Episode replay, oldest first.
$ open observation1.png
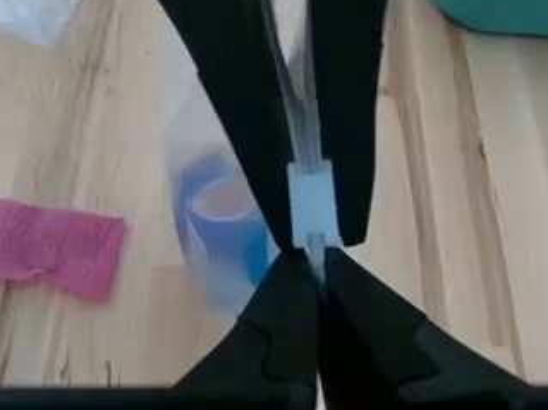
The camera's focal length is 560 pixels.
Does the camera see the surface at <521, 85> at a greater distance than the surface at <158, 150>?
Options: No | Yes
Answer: Yes
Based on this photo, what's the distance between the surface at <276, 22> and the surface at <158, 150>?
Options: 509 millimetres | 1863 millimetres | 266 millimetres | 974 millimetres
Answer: 266 millimetres
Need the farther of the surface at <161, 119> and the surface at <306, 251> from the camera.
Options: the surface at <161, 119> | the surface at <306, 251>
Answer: the surface at <161, 119>
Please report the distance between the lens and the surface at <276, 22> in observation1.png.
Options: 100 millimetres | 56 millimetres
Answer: 100 millimetres
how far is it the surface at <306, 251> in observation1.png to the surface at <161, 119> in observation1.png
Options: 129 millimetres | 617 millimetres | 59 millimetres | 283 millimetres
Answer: 283 millimetres
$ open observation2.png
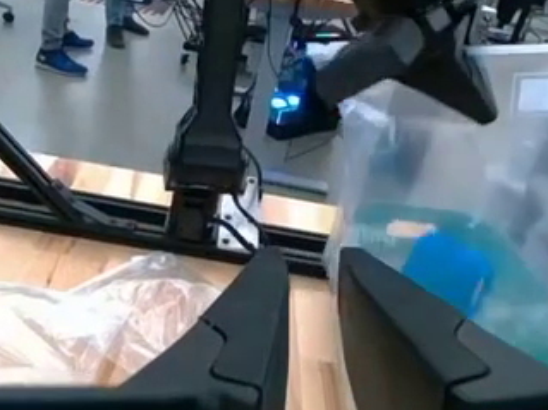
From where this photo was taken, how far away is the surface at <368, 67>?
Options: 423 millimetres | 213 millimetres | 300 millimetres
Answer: 300 millimetres
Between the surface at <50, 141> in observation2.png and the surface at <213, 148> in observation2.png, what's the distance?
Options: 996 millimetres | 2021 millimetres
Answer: 2021 millimetres
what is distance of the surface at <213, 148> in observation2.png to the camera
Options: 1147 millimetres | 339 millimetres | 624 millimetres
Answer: 624 millimetres
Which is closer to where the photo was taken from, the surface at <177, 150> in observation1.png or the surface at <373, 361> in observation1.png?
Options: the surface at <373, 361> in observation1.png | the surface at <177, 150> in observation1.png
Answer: the surface at <373, 361> in observation1.png
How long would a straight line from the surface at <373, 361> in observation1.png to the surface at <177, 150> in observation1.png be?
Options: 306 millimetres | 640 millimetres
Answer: 306 millimetres
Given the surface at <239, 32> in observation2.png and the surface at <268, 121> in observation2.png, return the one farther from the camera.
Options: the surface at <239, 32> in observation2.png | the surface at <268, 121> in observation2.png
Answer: the surface at <268, 121> in observation2.png
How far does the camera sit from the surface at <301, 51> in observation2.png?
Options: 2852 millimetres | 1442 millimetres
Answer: 2852 millimetres
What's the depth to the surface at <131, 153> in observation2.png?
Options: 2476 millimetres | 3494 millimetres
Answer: 2476 millimetres
